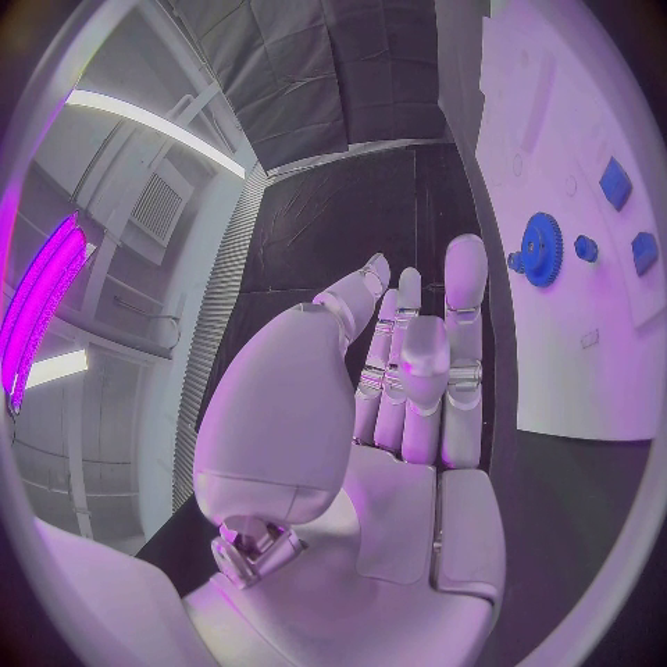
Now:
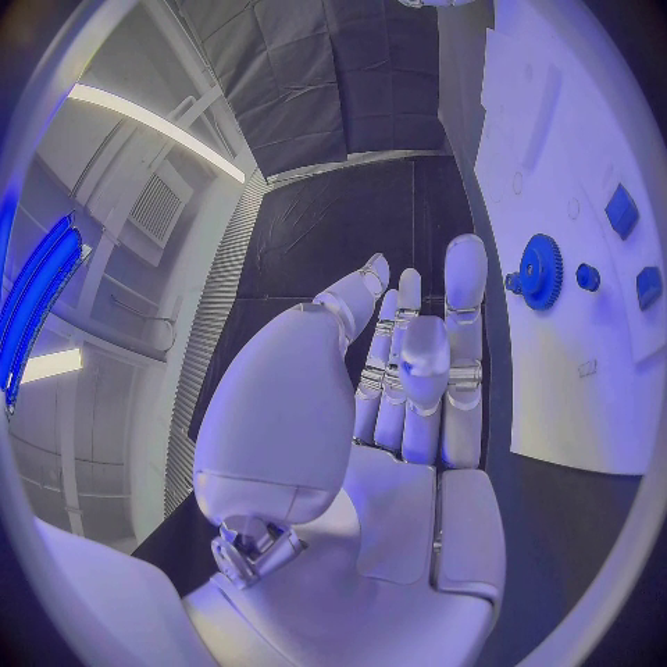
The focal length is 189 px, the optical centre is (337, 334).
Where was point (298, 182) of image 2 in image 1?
[298, 175]
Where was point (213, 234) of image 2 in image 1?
[215, 230]
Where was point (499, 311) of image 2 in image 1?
[502, 291]
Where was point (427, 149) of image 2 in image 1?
[427, 137]
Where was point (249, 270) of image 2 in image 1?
[252, 264]
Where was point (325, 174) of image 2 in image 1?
[326, 165]
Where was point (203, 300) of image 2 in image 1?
[207, 296]
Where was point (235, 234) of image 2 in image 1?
[237, 229]
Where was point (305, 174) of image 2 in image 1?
[305, 166]
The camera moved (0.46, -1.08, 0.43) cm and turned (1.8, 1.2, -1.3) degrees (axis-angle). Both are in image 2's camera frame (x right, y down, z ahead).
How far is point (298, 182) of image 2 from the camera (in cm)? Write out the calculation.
Same point in image 1: (298, 175)
Lens distortion: too large to triangulate
Estimated depth ≈ 121.0 cm
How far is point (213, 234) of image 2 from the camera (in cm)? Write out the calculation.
Same point in image 1: (215, 230)
Lens distortion: too large to triangulate
Estimated depth ≈ 142.3 cm
